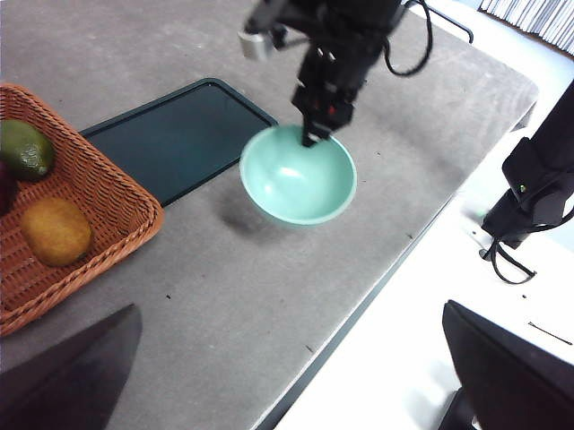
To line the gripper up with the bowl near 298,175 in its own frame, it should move 0.4cm right and 5.8cm down.
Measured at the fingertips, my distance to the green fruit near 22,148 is 44.1cm.
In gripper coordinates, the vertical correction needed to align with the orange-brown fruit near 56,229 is 8.0cm down.
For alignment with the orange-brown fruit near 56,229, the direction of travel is left.
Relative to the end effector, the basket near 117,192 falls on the left.
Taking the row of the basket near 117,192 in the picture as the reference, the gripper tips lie below it.
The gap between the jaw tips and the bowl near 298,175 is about 38.5cm.
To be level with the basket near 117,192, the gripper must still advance 31.3cm.
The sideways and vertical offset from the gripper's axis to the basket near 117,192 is 18.9cm left and 5.9cm down.
